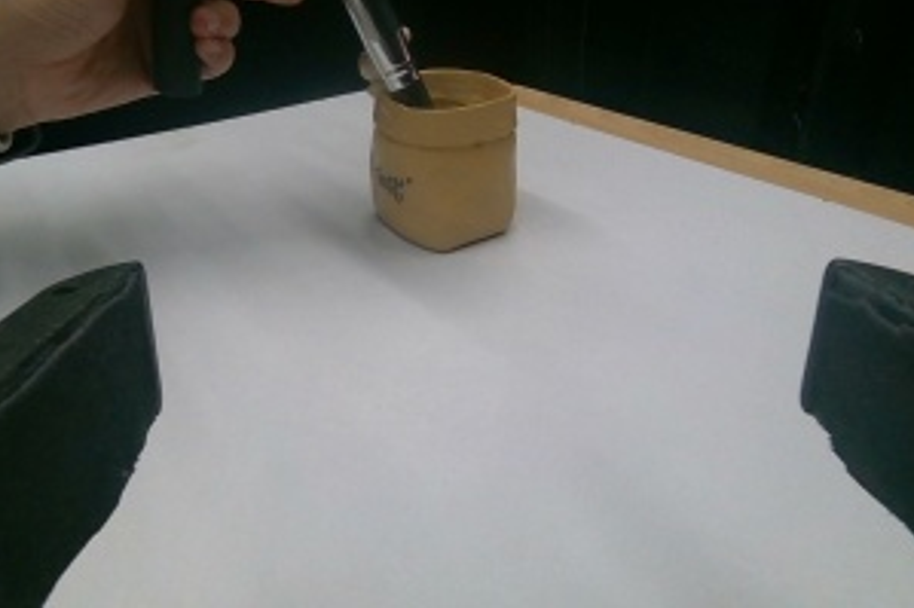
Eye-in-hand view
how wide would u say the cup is I'd put it at 7.5 centimetres.
